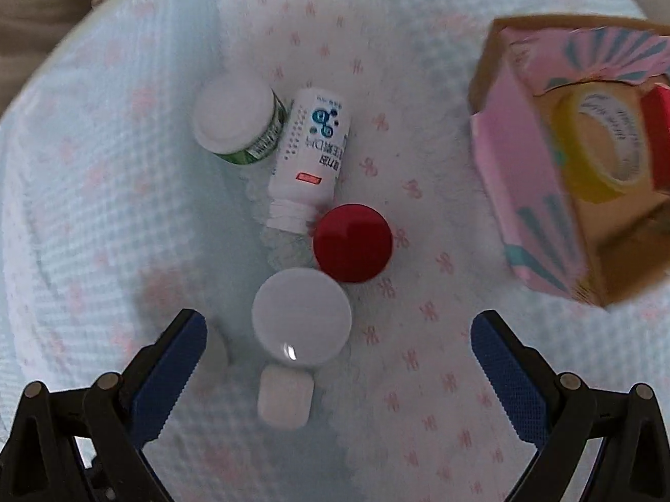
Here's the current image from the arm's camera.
How wide is the white bottle @ (315, 134) where the fingers would close on it? A rough figure will do. The width across the white bottle @ (315, 134) works out to 4 cm.
Give me the depth of the white bottle @ (315, 134). A rough figure will do. Relative to the camera, the white bottle @ (315, 134) sits at a depth of 21 cm.
Let me know the depth of the smooth pale lid @ (301, 309). A rough figure will do. From the viewpoint of this photo, the smooth pale lid @ (301, 309) is 19 cm away.
